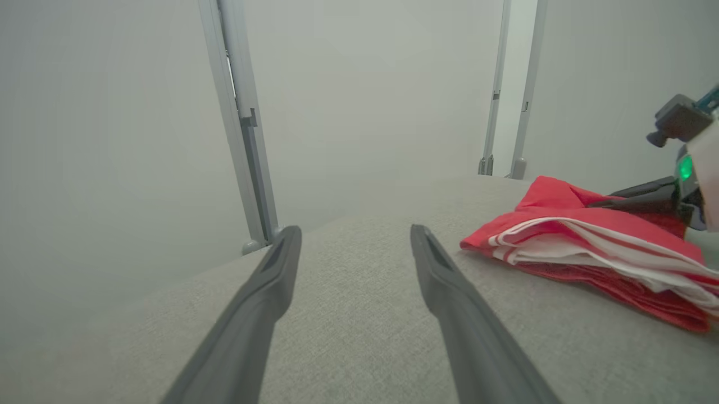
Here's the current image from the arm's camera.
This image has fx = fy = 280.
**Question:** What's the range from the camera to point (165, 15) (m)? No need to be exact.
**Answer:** 0.40 m

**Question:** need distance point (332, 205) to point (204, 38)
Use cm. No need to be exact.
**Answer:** 43 cm

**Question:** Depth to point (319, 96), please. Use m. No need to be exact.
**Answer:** 0.61 m

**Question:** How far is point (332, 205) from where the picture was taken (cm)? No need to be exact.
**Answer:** 71 cm

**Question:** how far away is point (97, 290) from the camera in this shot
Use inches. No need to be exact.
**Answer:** 17 in

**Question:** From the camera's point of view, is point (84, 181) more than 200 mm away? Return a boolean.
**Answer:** true

